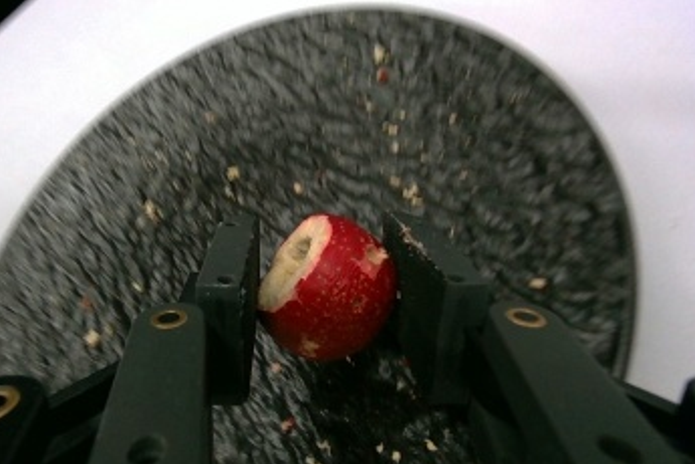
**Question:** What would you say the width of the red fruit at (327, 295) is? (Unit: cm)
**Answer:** 2.6 cm

